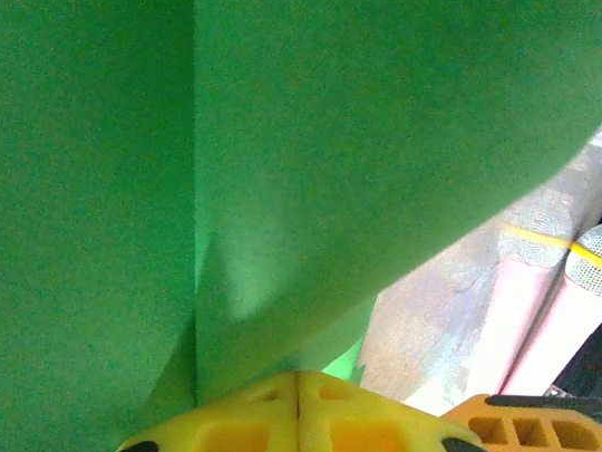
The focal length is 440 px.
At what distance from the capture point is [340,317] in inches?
3.73

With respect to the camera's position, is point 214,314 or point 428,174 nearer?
point 214,314

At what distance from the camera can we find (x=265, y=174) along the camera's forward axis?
0.212 feet

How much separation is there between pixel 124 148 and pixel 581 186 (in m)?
0.289

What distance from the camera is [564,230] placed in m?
0.281

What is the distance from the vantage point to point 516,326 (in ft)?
0.962

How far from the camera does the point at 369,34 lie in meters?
0.066

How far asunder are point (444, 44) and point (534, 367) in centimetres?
33.6

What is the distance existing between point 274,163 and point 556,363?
352mm

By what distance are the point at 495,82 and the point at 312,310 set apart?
0.198 ft

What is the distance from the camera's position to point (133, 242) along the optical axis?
0.054 m

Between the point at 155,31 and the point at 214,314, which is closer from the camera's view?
the point at 155,31

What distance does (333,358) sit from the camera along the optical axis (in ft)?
0.337

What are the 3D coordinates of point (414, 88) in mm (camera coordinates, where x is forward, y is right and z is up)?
(78, 20, 24)

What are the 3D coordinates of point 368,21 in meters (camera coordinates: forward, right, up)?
(0.064, 0.010, 0.030)

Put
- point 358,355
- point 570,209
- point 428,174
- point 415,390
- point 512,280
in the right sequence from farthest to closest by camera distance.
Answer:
point 570,209 > point 512,280 > point 415,390 > point 358,355 > point 428,174

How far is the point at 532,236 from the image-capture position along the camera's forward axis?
0.219m

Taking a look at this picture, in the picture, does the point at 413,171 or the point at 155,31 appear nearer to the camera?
the point at 155,31

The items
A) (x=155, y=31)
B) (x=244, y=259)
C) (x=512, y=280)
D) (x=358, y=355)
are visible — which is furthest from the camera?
(x=512, y=280)

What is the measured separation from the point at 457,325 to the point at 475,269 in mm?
28

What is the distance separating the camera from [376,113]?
0.075 metres

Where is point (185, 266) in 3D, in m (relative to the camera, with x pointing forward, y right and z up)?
(0.062, -0.016, -0.006)

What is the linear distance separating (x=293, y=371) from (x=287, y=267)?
0.025 meters
